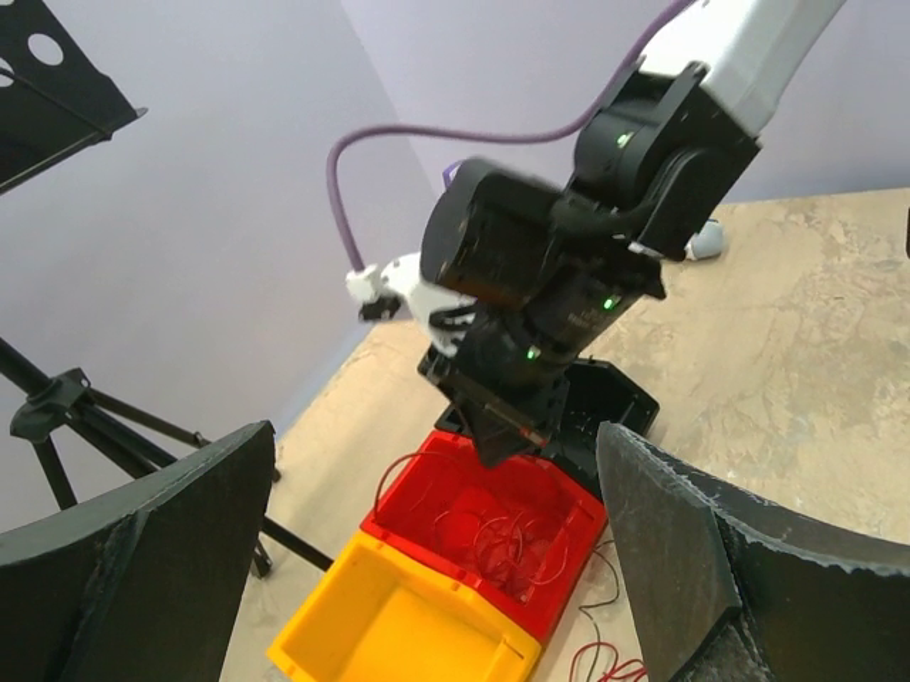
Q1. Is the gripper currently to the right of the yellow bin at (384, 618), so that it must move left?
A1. yep

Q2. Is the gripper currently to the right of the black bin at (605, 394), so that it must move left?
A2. nope

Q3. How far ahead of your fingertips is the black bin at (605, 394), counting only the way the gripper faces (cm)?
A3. 24.5

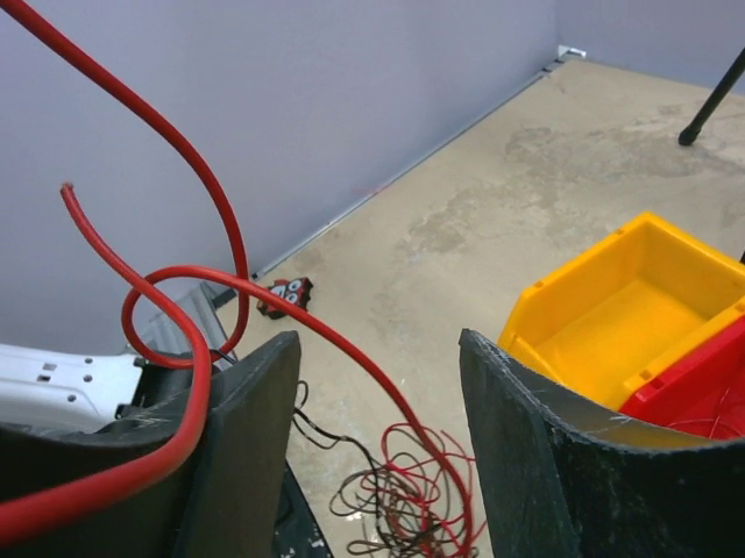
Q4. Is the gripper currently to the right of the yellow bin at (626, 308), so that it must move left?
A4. nope

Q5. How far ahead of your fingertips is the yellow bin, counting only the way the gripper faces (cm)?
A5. 18.3

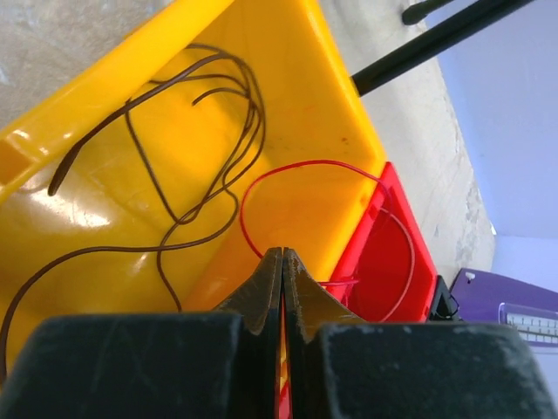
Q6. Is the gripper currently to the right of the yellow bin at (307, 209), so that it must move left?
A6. nope

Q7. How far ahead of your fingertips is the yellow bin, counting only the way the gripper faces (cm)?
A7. 3.9

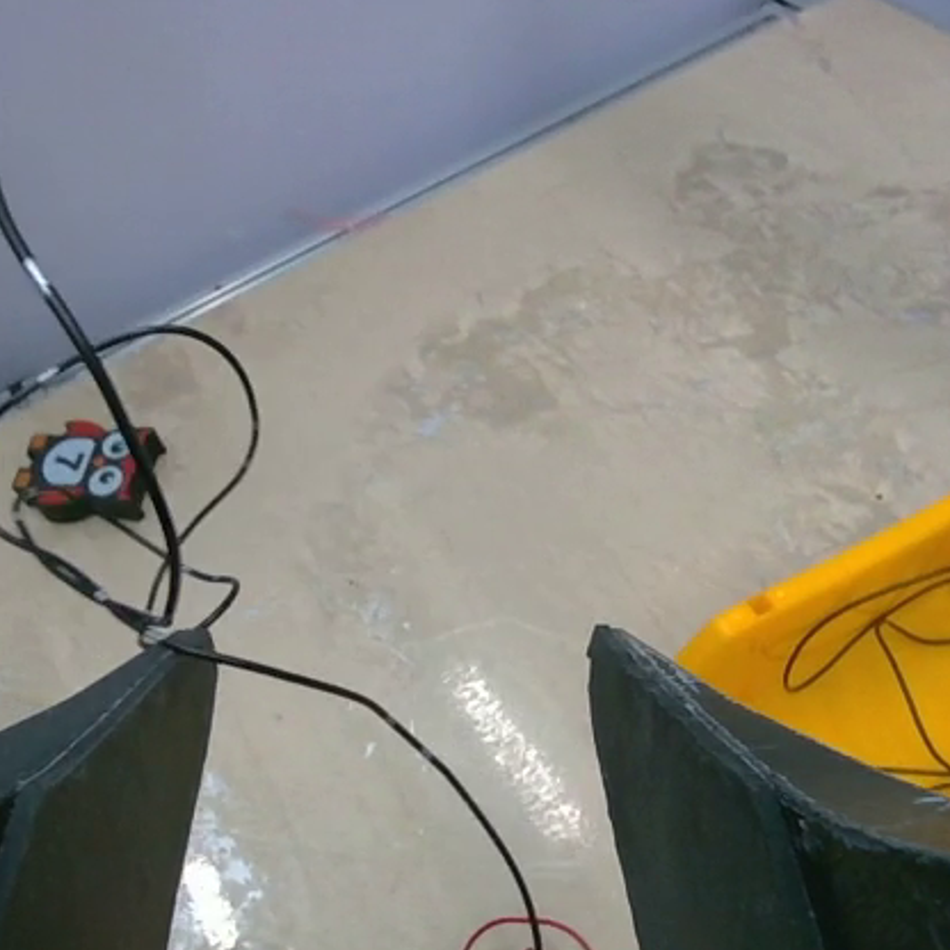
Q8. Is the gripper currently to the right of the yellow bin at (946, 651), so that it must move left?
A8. nope

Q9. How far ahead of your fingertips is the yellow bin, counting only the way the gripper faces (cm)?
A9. 11.6

